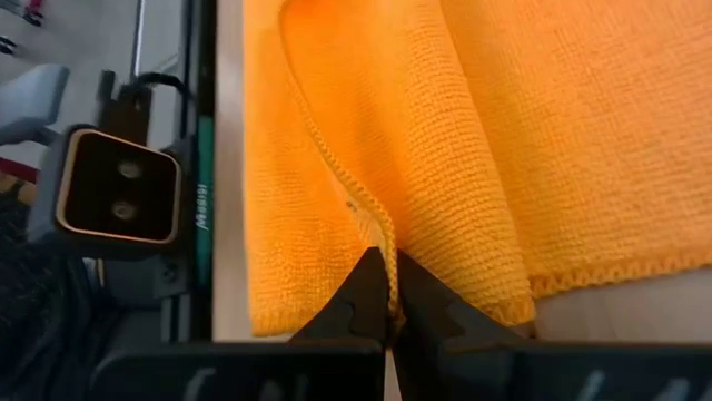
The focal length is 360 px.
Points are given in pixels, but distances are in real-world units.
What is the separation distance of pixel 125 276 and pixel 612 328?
64.7 cm

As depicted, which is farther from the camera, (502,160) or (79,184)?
(79,184)

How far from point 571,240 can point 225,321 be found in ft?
0.447

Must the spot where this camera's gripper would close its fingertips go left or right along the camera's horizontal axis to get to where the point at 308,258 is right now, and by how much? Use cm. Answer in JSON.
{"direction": "left", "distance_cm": 2.6}

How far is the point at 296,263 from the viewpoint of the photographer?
0.118 metres

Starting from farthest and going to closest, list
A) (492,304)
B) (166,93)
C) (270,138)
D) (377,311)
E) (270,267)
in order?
(166,93)
(270,138)
(270,267)
(492,304)
(377,311)

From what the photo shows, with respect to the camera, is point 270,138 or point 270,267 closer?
point 270,267

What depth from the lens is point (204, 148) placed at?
0.190m

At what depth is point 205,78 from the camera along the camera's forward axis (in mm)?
210

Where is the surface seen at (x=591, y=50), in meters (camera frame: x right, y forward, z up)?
(0.067, 0.103, 0.043)

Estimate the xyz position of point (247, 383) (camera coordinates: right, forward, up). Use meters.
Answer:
(-0.011, 0.036, -0.018)

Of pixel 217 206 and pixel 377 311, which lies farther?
pixel 217 206

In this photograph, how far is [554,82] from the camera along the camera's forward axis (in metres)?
0.105

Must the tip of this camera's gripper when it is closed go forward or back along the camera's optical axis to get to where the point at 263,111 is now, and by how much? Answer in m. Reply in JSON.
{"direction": "forward", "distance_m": 0.035}

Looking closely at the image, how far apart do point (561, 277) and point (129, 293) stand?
25.14 inches

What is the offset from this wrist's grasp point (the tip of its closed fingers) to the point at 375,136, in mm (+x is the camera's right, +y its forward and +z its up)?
(-4, 12, 40)

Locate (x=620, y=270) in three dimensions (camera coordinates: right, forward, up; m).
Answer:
(0.065, 0.089, -0.017)

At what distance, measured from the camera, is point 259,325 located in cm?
11.4

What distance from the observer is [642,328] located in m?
0.085

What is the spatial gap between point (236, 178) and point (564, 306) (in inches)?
5.66

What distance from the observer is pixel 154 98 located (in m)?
0.191

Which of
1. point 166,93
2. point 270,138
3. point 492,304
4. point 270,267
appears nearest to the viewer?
point 492,304

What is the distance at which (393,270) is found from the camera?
0.087 metres

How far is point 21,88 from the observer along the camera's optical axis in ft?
1.758

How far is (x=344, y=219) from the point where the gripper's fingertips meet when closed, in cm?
2.3

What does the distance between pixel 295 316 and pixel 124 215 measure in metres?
0.089
